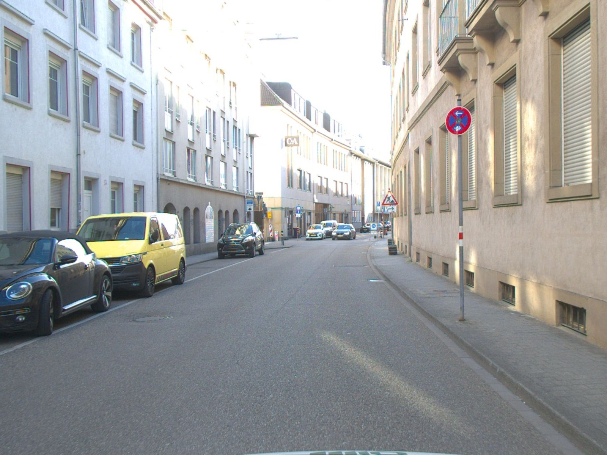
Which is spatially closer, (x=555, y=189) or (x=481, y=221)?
(x=555, y=189)

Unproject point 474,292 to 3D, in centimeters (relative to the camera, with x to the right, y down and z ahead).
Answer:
(372, 134, 1317)

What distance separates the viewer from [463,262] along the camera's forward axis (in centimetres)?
1400

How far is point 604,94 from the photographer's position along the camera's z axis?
700cm

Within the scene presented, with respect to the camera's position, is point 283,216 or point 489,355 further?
point 283,216

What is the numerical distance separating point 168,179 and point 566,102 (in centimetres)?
2125

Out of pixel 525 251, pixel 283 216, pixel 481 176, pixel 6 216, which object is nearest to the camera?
pixel 525 251

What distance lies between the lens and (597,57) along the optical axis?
7.17 m

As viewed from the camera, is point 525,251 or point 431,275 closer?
point 525,251

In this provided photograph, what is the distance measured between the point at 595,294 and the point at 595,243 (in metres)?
0.59

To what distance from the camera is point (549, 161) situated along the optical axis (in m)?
8.73

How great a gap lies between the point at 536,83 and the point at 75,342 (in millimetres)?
7651

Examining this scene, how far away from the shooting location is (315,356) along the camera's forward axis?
722cm

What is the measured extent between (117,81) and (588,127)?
1768 centimetres

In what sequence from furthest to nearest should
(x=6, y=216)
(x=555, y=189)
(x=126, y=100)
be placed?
(x=126, y=100)
(x=6, y=216)
(x=555, y=189)

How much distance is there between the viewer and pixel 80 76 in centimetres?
1886

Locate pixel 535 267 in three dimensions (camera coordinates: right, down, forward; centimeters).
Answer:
(361, 60, 942)

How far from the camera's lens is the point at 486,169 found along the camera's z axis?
12134mm

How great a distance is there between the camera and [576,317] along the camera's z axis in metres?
8.22

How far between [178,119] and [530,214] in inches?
887

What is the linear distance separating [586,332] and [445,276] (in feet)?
28.9

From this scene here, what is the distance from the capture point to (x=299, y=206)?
57787 millimetres

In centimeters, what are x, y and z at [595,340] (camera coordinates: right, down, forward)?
(354, 130, 730)
